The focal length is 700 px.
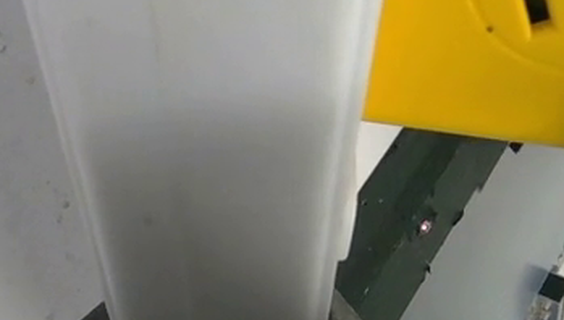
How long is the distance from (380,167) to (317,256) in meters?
0.24

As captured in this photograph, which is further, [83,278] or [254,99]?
[83,278]

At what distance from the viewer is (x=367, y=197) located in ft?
1.06

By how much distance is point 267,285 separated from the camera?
90 mm

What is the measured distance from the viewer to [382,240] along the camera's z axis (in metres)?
0.35

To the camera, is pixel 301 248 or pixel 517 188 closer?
pixel 301 248

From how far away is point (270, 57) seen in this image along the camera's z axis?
0.07 m

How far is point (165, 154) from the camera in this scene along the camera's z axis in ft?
0.25

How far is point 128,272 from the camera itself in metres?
0.09

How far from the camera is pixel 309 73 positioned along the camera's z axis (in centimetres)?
7.1

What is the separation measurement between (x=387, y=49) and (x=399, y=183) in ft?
0.89

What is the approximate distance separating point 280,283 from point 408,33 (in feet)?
0.12

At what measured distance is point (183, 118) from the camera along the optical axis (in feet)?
0.24

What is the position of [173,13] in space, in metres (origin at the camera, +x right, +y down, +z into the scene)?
(-0.010, -0.013, 0.065)

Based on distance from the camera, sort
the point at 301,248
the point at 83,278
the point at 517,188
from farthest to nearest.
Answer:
1. the point at 517,188
2. the point at 83,278
3. the point at 301,248

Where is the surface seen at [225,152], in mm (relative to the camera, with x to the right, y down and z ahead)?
(-6, -1, 77)

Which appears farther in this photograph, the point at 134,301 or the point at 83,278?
the point at 83,278

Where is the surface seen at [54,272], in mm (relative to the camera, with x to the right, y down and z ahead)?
(-60, 29, 179)

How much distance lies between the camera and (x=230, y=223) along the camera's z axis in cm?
8.3

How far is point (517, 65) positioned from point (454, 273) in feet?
1.41

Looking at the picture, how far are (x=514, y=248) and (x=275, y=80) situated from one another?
58.6cm

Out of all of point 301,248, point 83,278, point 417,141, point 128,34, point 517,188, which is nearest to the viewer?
point 128,34
